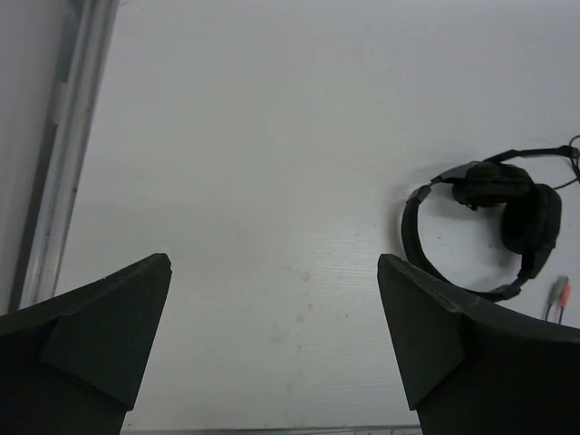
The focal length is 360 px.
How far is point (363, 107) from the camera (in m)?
0.505
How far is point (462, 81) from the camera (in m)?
0.544
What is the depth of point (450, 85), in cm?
53.8
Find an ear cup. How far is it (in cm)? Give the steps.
Location: (532, 217)
Edges: (531, 189), (531, 251)
Span in the image = 251 − 189 = 62 px
Physical span ≈ 7.4 cm
Depth = focal length × physical span ÷ span in the image = 360 × 7.4 ÷ 62 = 43.0 cm
